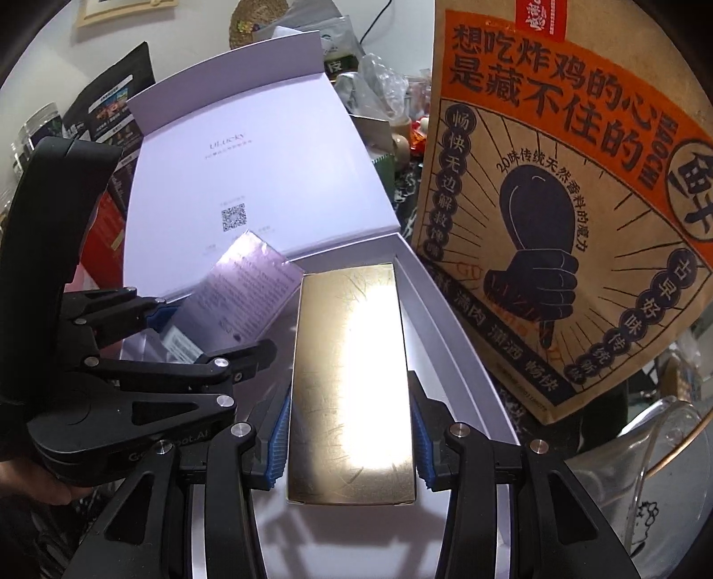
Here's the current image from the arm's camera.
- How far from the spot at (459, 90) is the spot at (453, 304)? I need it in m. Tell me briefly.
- Looks like 0.13 m.
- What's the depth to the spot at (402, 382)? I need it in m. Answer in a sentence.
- Its depth is about 0.09 m.
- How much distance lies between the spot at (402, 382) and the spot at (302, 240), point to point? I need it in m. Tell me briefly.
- Roughly 0.12 m in a straight line.
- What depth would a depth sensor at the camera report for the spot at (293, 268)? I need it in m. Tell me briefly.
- Approximately 0.16 m.
